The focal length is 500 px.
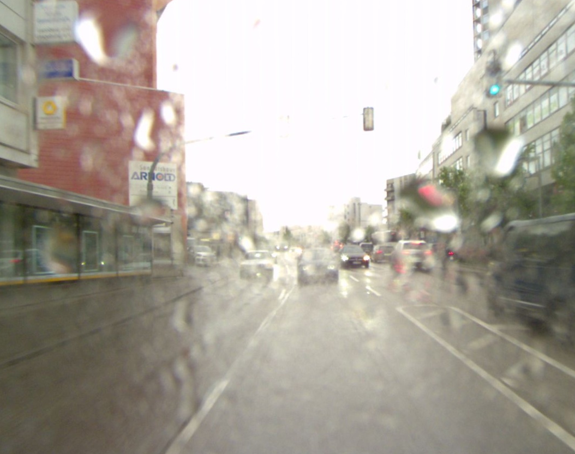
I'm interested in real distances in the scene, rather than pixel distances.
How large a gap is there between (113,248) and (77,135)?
1396 centimetres

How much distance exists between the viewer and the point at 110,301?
1531cm

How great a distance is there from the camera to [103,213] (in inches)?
596

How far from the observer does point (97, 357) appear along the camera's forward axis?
8.14 m

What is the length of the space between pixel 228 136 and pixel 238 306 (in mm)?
8610

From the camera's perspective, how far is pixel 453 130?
7250cm

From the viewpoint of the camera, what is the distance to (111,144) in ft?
103

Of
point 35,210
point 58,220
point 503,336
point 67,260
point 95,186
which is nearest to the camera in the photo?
point 503,336

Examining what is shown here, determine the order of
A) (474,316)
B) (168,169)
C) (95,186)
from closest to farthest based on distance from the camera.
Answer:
(474,316)
(95,186)
(168,169)

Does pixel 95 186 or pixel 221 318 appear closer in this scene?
pixel 221 318

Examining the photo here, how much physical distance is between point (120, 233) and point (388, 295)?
10.9m

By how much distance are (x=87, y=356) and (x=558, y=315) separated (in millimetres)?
7302

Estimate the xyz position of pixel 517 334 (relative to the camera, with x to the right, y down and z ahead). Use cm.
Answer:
(404, 187, 835)

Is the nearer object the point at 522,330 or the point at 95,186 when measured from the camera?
the point at 522,330

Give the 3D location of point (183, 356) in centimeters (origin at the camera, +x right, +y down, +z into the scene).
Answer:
(-162, 207, 794)

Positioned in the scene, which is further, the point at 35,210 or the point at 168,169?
the point at 168,169

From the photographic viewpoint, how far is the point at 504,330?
879cm

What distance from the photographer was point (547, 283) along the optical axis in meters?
7.15

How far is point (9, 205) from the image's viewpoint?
11795 mm

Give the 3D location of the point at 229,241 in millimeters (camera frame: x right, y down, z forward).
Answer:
(-7020, 1970, 63674)

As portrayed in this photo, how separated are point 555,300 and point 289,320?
567 cm

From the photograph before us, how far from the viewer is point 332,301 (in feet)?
46.6

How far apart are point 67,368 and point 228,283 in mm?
15254
